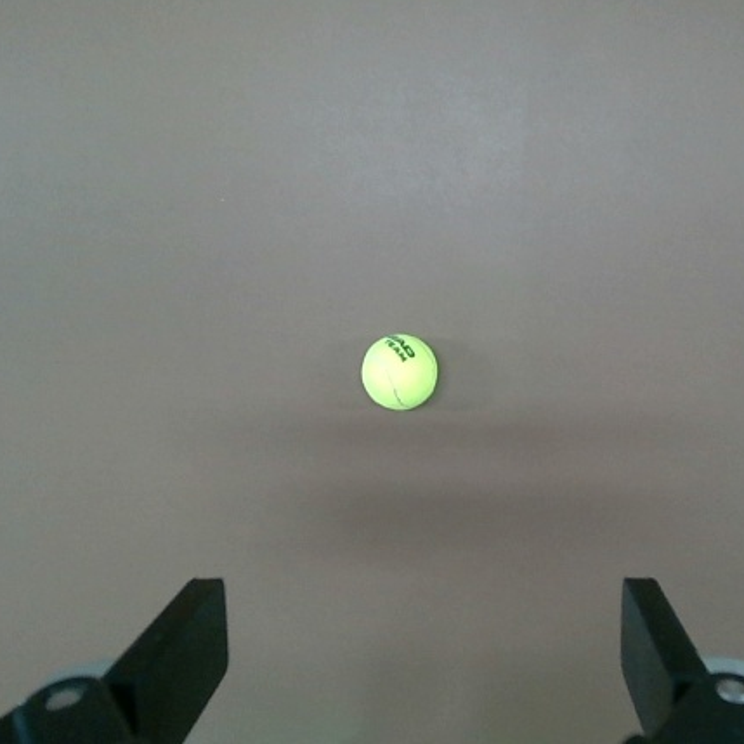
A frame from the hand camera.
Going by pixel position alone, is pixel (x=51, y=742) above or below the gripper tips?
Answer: Below.
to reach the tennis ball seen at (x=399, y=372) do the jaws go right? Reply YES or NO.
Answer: NO.
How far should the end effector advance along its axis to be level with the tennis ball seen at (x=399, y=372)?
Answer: 0.401 m.
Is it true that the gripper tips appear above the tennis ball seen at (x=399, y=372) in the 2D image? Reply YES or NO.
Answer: NO.
